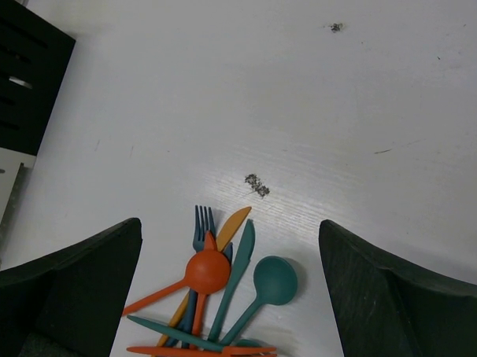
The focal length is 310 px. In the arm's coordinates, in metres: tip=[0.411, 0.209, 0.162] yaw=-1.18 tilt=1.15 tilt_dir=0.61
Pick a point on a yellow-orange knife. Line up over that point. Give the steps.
Yellow-orange knife: pixel (234, 222)
Where the gripper would land: (304, 241)
Offset right in the image ≈ -0.067 m
Offset up in the image ≈ 0.020 m
Image right, in the arm's axes = (cos(yaw), sin(yaw)) = (cos(-1.18), sin(-1.18)) = (0.381, -0.925)
Image up, in the arm's axes = (-sin(yaw), cos(yaw)) = (0.925, 0.381)
Move = offset right * image right + offset up * image up = -0.067 * (0.381, -0.925) + 0.020 * (0.925, 0.381) = (-0.007, 0.070) m
Goal = tip + move = (0.411, 0.209) + (-0.007, 0.070) = (0.404, 0.279) m
Distance to move = sqrt((-0.007)^2 + 0.070^2) = 0.070 m
Lined up before the move (within 0.02 m)? 0.070 >= 0.02, so no
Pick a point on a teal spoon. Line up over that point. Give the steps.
Teal spoon: pixel (275, 277)
Where the gripper would land: (304, 241)
Offset right in the image ≈ -0.025 m
Offset up in the image ≈ -0.031 m
Image right, in the arm's axes = (cos(yaw), sin(yaw)) = (cos(-1.18), sin(-1.18)) = (0.381, -0.925)
Image up, in the arm's axes = (-sin(yaw), cos(yaw)) = (0.925, 0.381)
Move = offset right * image right + offset up * image up = -0.025 * (0.381, -0.925) + (-0.031) * (0.925, 0.381) = (-0.038, 0.011) m
Goal = tip + move = (0.411, 0.209) + (-0.038, 0.011) = (0.373, 0.220) m
Distance to move = sqrt((-0.038)^2 + 0.011^2) = 0.040 m
Lined up before the move (within 0.02 m)? 0.040 >= 0.02, so no
